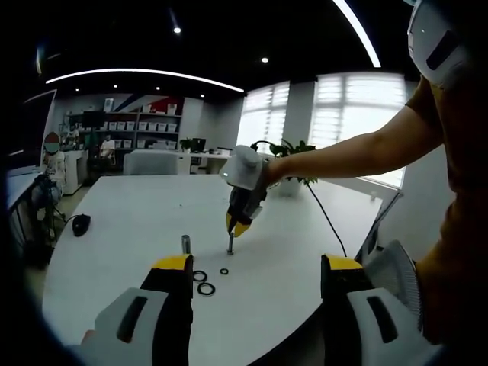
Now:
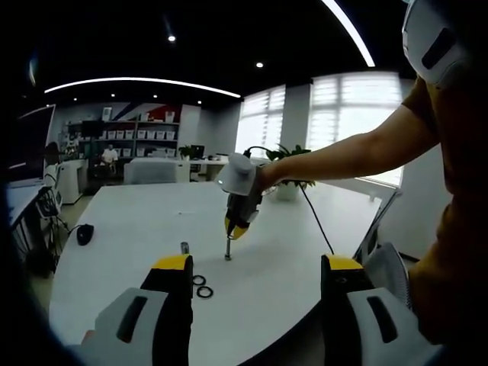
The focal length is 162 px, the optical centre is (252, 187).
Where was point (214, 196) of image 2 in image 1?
[215, 190]
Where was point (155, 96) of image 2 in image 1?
[157, 88]
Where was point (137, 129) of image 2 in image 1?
[139, 120]
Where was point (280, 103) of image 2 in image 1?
[283, 99]
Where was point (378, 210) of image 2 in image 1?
[379, 210]
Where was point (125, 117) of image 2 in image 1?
[127, 109]
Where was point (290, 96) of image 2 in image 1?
[294, 93]
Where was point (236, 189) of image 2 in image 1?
[242, 182]
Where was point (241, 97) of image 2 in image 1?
[244, 91]
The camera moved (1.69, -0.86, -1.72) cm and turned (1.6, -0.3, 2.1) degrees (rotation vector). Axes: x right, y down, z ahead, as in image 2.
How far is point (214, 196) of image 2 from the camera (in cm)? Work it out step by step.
Same point in image 1: (215, 190)
Lens distortion: small
Without the rotation = (215, 190) rotated by (-1.6, 0.3, -2.1) degrees = (216, 196)
Shift in x = 216 − 214 = 2 px, too small to triangulate
Depth ≈ 95.1 cm
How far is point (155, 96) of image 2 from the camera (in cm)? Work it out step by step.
Same point in image 1: (157, 88)
Lens distortion: too large to triangulate
Depth ≈ 384.9 cm
